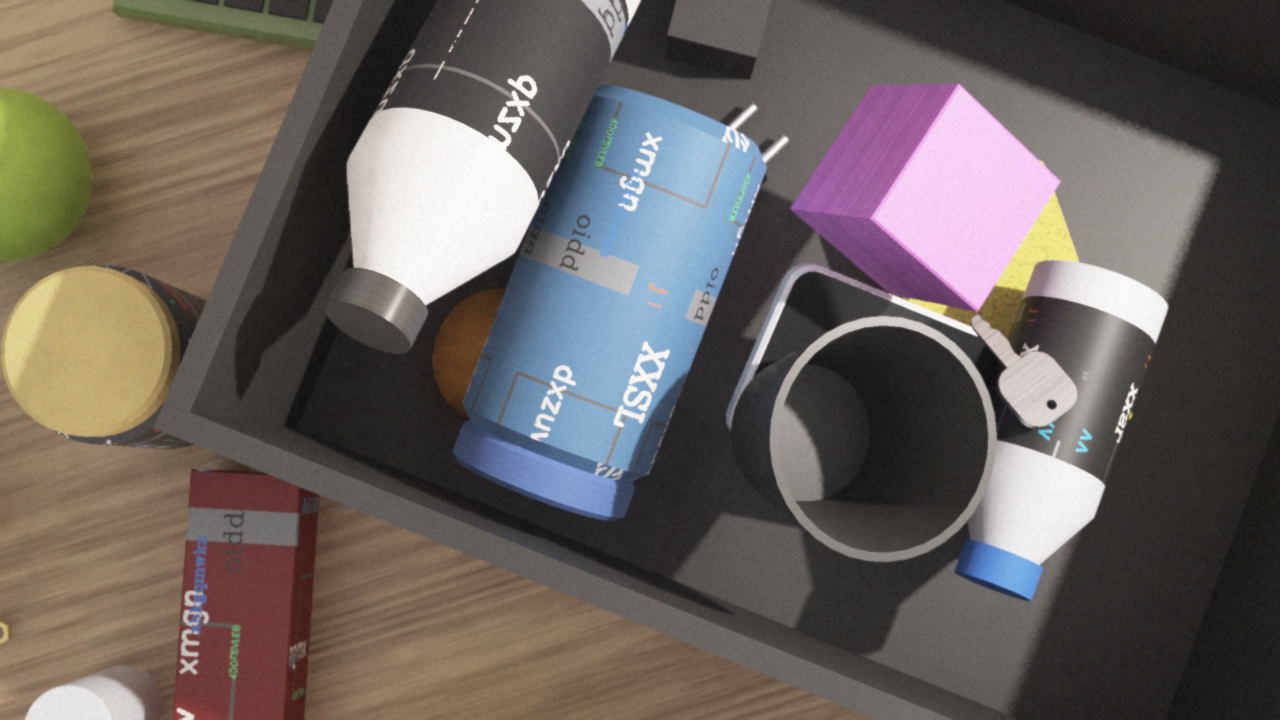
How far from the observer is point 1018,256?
66.4 centimetres

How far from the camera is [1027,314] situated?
2.028 feet

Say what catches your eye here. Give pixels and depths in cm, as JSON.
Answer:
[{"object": "bottle", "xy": [1077, 445], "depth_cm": 59.6}, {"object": "cup", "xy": [870, 438], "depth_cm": 61.7}]

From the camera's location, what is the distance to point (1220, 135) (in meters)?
0.70

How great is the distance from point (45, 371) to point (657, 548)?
254 millimetres

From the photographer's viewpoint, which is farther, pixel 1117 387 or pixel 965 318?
pixel 965 318

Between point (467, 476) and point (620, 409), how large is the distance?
139mm

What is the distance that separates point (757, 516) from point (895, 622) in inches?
2.85

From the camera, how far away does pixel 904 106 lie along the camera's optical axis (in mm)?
576

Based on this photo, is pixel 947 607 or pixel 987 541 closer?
pixel 987 541

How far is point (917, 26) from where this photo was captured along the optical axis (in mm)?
702

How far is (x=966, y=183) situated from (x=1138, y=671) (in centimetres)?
24.5

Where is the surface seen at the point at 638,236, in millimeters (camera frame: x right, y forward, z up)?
(-1, 563, 42)

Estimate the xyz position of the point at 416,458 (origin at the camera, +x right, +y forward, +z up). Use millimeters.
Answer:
(-94, 688, -41)

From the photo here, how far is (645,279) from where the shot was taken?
0.56 meters

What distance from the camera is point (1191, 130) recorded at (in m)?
0.70

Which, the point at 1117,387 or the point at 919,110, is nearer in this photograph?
the point at 919,110

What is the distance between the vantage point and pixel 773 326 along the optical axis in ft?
2.00
